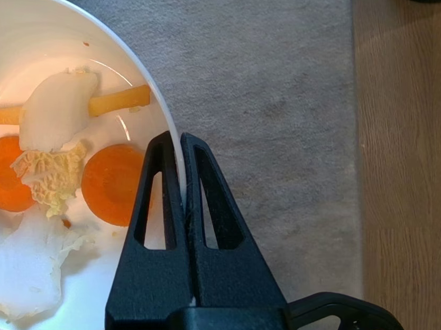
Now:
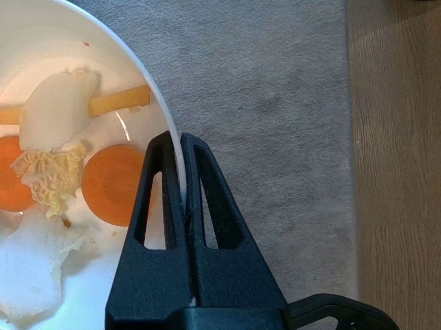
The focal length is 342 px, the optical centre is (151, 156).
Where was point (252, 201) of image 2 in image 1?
[257, 205]
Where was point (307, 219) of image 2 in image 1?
[312, 222]
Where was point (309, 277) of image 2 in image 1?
[314, 280]
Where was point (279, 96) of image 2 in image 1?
[285, 100]
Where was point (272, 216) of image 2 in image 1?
[277, 219]
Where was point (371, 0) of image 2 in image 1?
[378, 3]
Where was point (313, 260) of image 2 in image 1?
[318, 263]
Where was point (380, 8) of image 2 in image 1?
[387, 11]
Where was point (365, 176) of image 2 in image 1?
[371, 180]
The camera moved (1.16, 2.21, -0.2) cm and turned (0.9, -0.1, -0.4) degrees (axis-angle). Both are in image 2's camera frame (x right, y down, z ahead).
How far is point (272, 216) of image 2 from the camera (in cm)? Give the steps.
In image 1: (277, 219)
Lens distortion: small
With the camera's turn undone = (277, 219) rotated by (-0.9, 0.1, 0.4) degrees = (278, 225)
Parallax in y = 225 - 216 = 9 px, too small to triangulate
Depth ~ 74.7 cm
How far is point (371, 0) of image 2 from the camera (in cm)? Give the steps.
In image 1: (378, 3)
Lens distortion: small
With the camera's turn undone = (378, 3) rotated by (-0.9, 0.1, 0.4) degrees = (378, 11)
Parallax in y = 11 - 0 = 11 px
Pixels from centre = 11 - 156 = -145 px
Depth = (focal length * move down - pixels from centre * move ahead) / parallax = (342 * 2.21 - (-145) * (-0.2)) / 11 = (755.82 - 29) / 11 = 726.82 / 11 = 66.1 cm
